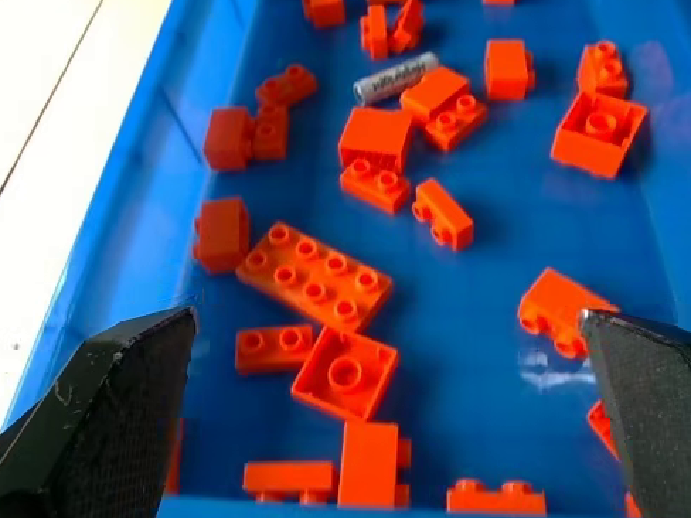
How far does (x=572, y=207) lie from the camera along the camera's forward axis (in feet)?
0.78

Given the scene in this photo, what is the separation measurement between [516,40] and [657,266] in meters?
0.15

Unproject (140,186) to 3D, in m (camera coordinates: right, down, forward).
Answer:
(-0.077, -0.027, 0.211)

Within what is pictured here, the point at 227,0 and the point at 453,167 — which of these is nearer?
the point at 453,167

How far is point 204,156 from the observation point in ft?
0.87

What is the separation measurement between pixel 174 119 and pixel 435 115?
117 millimetres

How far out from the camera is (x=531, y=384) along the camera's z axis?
0.645 feet

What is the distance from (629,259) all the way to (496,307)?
0.190 feet

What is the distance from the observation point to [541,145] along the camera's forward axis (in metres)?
0.26

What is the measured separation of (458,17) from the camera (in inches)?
12.67

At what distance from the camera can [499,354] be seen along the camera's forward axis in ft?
0.67

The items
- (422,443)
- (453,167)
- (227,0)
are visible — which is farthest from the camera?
(227,0)

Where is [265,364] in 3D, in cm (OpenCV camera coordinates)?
(-2.9, 3.9, 20.3)

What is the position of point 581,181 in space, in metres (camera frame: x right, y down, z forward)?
(0.102, -0.033, 0.245)

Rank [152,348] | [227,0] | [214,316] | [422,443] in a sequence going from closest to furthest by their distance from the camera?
[152,348]
[422,443]
[214,316]
[227,0]

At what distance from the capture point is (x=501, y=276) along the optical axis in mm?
223

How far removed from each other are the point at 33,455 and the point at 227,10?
0.29 meters

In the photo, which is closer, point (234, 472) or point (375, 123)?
point (234, 472)

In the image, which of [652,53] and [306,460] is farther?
[652,53]

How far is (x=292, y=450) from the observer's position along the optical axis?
191 millimetres

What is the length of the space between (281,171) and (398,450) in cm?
14.4

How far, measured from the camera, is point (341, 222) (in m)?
0.25

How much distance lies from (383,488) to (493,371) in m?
0.06
